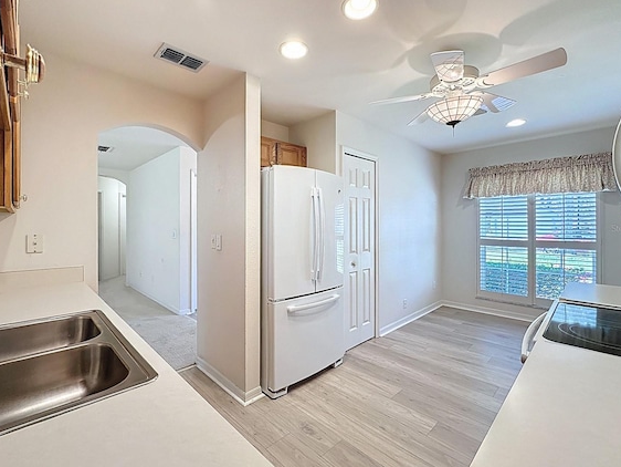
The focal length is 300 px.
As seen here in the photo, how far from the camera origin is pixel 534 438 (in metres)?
0.64

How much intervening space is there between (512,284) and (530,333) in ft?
12.1

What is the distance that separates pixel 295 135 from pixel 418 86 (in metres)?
1.47

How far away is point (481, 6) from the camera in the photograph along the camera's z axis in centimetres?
158

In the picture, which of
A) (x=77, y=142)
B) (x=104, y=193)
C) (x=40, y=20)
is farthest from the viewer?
(x=104, y=193)

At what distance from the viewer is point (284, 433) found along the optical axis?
6.47 feet

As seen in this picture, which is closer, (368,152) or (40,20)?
(40,20)

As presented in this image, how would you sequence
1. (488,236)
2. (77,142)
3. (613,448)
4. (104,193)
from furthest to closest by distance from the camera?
(104,193) > (488,236) > (77,142) > (613,448)

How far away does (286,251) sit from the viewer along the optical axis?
237 centimetres

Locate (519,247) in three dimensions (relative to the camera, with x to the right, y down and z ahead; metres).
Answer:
(3.04, 0.20, 4.46)

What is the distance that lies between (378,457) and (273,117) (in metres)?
3.06

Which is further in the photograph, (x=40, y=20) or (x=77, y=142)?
(x=77, y=142)

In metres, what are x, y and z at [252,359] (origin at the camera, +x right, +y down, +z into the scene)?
(-0.45, 0.97, 2.31)

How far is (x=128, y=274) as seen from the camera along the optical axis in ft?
20.7

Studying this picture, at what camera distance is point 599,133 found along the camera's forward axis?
12.4 feet

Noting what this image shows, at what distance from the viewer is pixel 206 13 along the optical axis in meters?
1.59

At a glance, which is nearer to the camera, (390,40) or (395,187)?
(390,40)

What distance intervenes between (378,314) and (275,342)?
5.73 ft

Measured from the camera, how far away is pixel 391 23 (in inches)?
66.9

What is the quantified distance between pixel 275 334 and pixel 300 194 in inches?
44.5

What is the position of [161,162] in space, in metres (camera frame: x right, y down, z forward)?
(-2.52, -1.21, 4.93)

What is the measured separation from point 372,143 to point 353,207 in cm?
87

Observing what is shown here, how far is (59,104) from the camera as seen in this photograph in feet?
6.26
